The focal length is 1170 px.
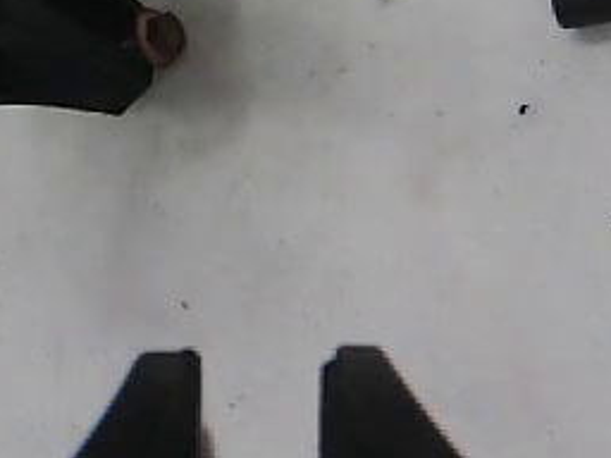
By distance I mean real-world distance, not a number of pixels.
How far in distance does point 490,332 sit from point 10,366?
0.549ft

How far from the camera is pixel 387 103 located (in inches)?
13.72

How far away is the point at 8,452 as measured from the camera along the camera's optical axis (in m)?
0.386

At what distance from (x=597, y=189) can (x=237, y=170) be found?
113mm

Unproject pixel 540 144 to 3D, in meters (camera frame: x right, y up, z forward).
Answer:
(0.064, 0.023, 0.323)

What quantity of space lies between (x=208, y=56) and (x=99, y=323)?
0.310 feet

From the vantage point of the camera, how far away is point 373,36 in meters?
0.357

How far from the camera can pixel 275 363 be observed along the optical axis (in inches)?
13.62

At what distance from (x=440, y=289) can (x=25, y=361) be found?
0.485 feet

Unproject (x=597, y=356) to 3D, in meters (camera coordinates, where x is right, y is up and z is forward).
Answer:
(0.073, -0.031, 0.303)

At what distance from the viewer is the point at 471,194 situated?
1.079 ft

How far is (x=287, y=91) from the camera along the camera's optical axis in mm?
367

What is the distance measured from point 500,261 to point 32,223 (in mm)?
170

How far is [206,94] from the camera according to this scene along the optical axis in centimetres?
38.2

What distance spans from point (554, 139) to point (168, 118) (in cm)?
13.2

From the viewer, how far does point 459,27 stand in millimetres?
343

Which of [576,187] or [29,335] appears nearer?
[576,187]

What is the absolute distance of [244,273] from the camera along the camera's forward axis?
1.175ft

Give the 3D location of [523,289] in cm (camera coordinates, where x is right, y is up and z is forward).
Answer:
(5.7, -1.6, 31.5)

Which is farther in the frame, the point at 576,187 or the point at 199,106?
the point at 199,106

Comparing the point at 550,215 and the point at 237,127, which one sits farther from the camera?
the point at 237,127
